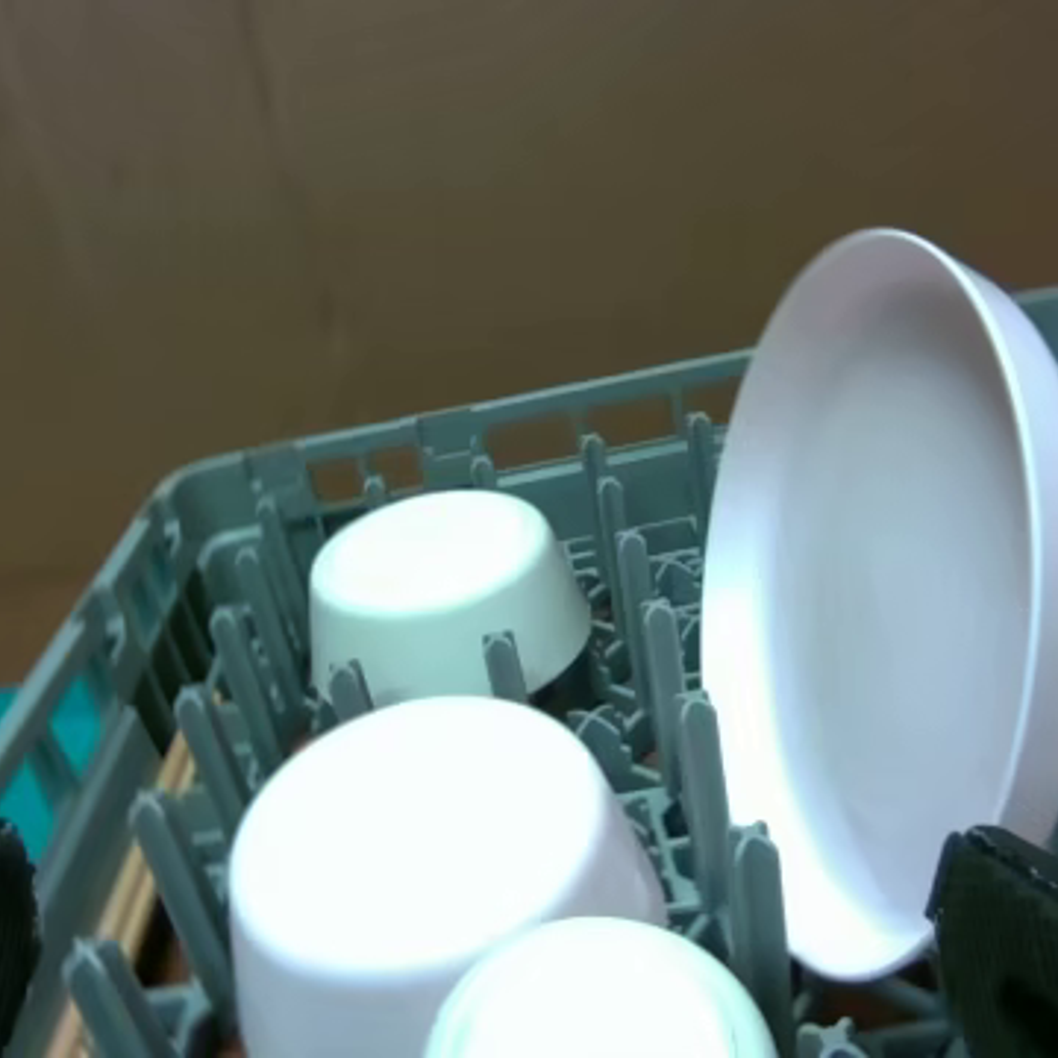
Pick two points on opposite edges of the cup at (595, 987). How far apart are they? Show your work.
True span ~ 4.8 cm
Edge pixels: (454, 987), (742, 987)
Span in the image = 742 - 454 = 288 px
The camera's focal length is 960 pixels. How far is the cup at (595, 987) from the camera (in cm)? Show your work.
Distance = focal length * true span / span in the image = 960 * 4.8 / 288 = 16.0 cm
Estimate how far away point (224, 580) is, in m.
0.497
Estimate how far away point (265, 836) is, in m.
0.245
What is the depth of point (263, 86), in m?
0.527
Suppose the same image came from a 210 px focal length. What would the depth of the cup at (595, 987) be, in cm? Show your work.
Distance = focal length * true span / span in the image = 210 * 4.8 / 288 = 3.5 cm
